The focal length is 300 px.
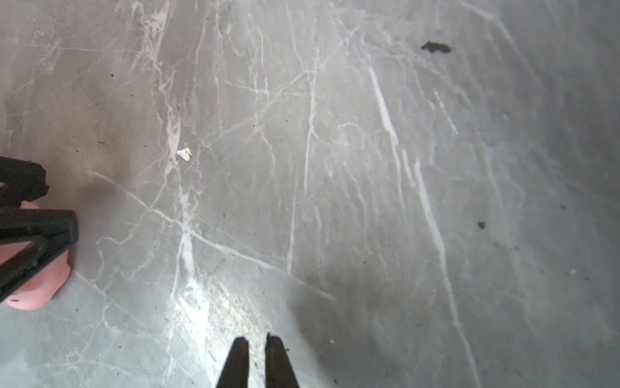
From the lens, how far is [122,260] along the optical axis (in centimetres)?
13.7

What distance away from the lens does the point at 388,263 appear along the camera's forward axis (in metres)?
0.126

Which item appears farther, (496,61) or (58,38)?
(58,38)

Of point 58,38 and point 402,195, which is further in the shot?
point 58,38

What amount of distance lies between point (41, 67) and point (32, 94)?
0.016 metres

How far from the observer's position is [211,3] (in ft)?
0.465

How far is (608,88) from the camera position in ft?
0.406

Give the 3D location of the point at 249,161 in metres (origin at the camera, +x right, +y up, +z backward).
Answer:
(-0.028, 0.014, -0.134)

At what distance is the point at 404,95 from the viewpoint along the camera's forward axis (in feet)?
0.426

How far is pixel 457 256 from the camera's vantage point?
0.406ft

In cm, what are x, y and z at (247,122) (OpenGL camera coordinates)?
(-3.0, 3.1, -13.5)

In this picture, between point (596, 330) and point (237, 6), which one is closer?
point (596, 330)

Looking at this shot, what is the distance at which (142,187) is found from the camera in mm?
138

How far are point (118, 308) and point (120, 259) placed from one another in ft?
0.072

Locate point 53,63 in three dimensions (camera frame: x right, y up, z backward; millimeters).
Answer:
(-151, 72, -150)

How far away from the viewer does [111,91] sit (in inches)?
5.68

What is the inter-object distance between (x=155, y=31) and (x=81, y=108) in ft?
0.190

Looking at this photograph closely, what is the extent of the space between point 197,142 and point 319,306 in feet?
0.288

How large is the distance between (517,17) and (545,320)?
10.4 cm

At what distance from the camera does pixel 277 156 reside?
0.133 metres

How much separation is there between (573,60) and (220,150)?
0.139 metres
